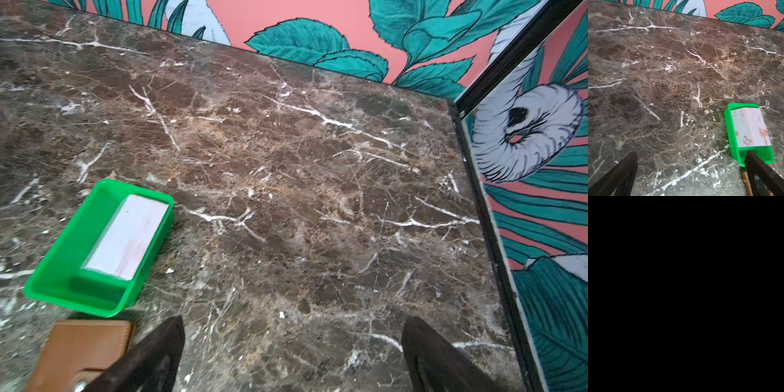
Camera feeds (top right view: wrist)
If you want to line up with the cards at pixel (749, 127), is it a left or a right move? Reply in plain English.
To reach the cards at pixel (749, 127), the hand has to go right.

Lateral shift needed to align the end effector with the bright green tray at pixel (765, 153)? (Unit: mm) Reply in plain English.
The lateral offset of the bright green tray at pixel (765, 153) from the gripper fingertips is 185mm to the right.

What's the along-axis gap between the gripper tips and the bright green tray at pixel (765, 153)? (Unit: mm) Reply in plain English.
The approach depth from the fingertips to the bright green tray at pixel (765, 153) is about 114mm.

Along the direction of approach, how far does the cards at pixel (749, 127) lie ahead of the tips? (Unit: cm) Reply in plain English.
The along-axis distance from the fingertips to the cards at pixel (749, 127) works out to 13.9cm.

